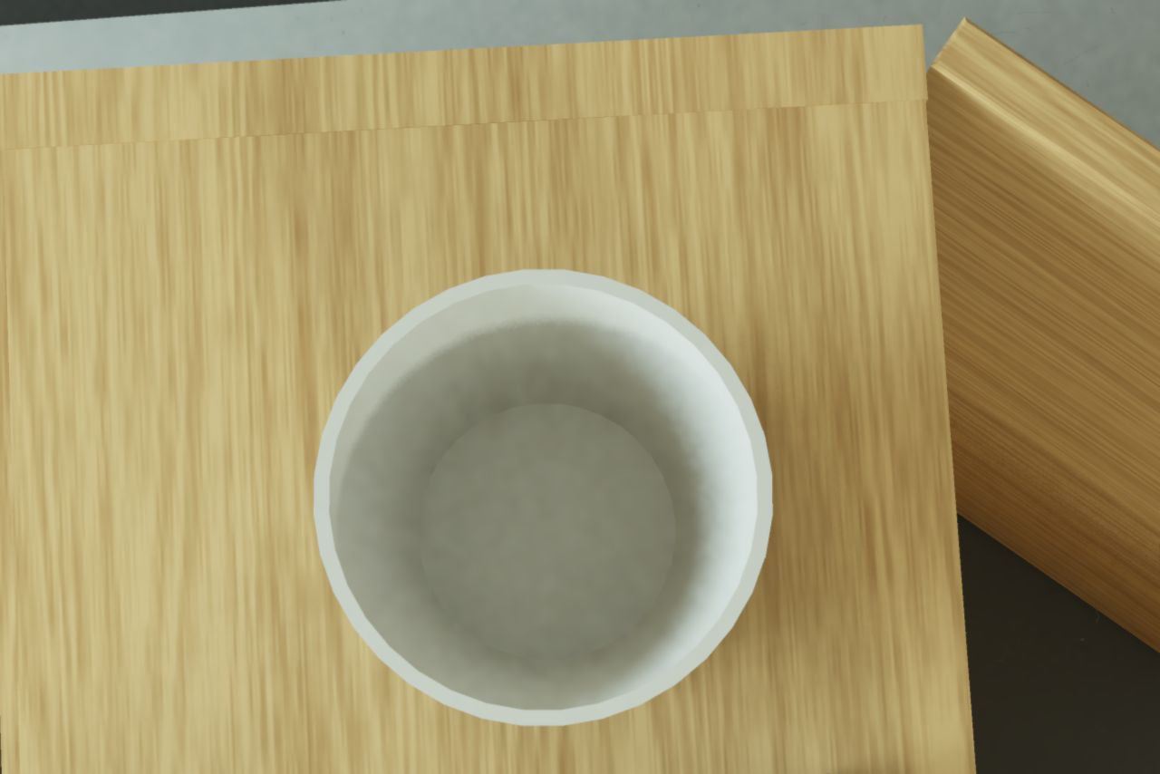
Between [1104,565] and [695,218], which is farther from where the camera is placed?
[1104,565]

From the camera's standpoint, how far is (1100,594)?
3.621 ft

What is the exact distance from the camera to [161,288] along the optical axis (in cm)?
64.1

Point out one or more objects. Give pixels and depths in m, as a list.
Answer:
- cup (543, 498): 0.631 m

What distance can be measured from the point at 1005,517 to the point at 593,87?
48.3 centimetres

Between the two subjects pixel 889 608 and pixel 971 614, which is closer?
pixel 889 608

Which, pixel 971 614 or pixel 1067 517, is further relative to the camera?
pixel 971 614

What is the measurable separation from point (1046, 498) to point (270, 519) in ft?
1.436

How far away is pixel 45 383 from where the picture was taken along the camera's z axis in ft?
2.094

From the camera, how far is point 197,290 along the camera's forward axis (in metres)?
0.641

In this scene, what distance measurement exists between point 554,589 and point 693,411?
63 mm

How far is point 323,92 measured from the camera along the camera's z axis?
64.7cm

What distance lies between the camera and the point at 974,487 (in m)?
1.072

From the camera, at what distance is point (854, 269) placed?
0.642m

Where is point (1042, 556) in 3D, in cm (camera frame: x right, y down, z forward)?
(17.9, 6.6, 111.0)

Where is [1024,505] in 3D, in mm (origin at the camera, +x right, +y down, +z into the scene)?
(162, 43, 1042)

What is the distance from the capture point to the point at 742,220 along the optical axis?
2.112 feet

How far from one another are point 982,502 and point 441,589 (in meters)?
0.497
